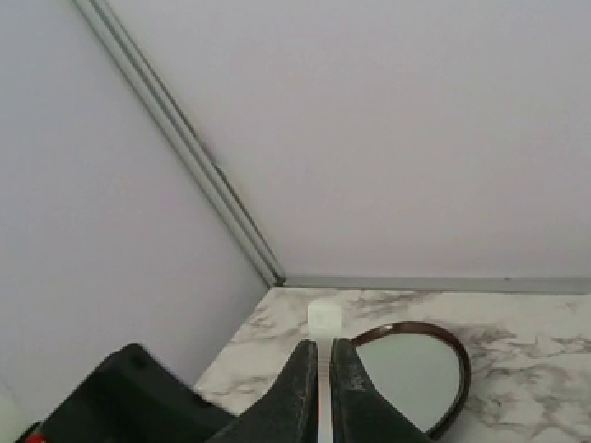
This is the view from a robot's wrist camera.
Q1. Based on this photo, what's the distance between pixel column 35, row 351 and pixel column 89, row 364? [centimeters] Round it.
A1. 7cm

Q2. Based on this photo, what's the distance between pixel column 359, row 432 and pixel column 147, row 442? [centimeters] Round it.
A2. 21cm

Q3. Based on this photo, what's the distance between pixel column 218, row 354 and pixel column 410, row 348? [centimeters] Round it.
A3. 38cm

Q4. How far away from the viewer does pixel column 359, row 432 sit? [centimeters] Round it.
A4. 9cm

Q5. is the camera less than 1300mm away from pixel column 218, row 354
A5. yep

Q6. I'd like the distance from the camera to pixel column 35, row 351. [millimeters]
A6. 786mm

